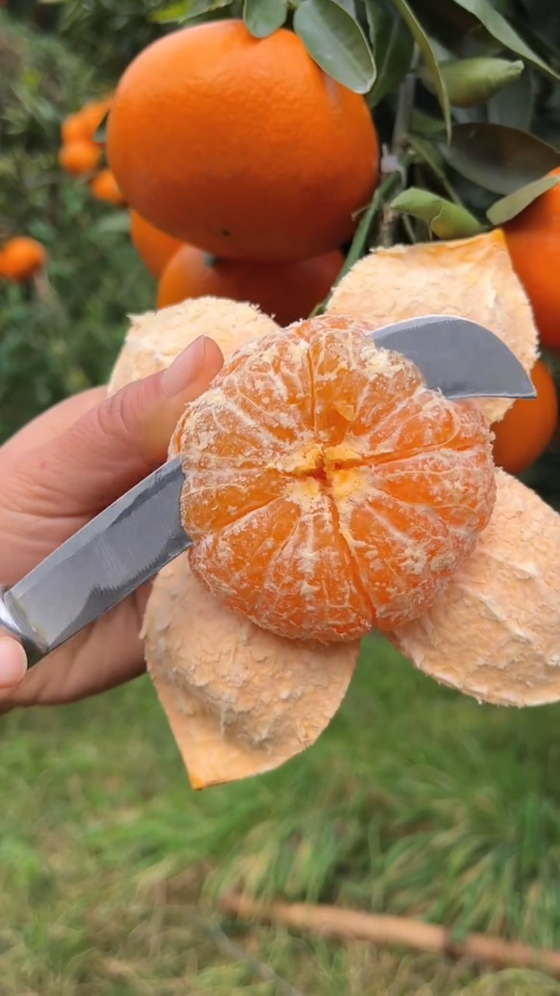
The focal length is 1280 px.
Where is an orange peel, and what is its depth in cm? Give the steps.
Pixel: (444, 292)
Edges: (351, 270), (532, 315)
Span in pixels = sqrt((532 - 351)^2 + (315 - 270)^2) = 187 px
Real span: about 4.8 cm
Distance from the camera = focal length * real span / span in pixels = 1280 * 4.8 / 187 = 32.9 cm
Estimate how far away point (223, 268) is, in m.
0.382
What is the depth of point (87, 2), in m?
0.438
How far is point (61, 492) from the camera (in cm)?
40.2
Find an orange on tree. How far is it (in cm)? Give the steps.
Pixel: (242, 144)
Edges: (117, 88), (368, 201)
Span in pixels = sqrt((368 - 117)^2 + (201 - 88)^2) = 275 px
Real span: about 7.4 cm
Distance from the camera = focal length * real span / span in pixels = 1280 * 7.4 / 275 = 34.4 cm
